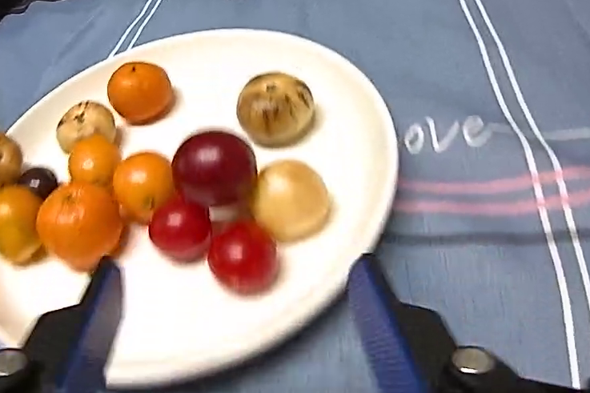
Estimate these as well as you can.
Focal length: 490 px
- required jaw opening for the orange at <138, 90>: 4.4 cm
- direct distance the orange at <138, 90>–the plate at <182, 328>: 16.3 cm
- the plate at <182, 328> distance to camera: 21.6 cm
